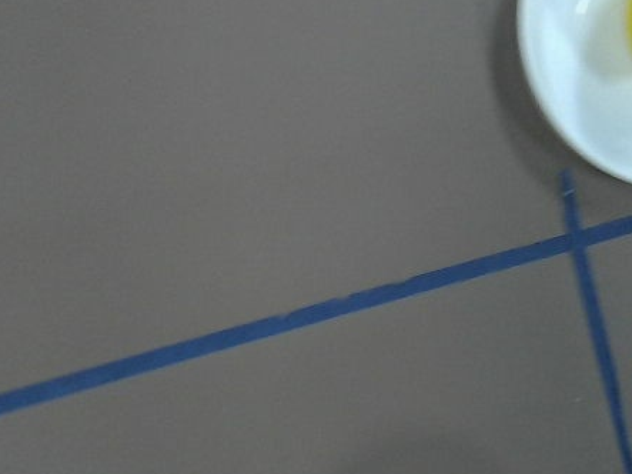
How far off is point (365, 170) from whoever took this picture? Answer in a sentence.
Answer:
The depth is 0.364 m.
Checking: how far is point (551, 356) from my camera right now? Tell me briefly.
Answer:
Roughly 0.362 m from the viewpoint.
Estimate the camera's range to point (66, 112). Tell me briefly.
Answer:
Maybe 0.356 m.
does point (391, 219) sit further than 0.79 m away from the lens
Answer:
No
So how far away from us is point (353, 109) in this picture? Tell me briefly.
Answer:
Estimated at 0.366 m.
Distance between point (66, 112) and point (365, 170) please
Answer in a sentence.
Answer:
The distance is about 0.159 m.
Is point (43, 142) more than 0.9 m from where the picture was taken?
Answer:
No
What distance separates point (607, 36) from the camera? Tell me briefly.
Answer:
0.375 m.
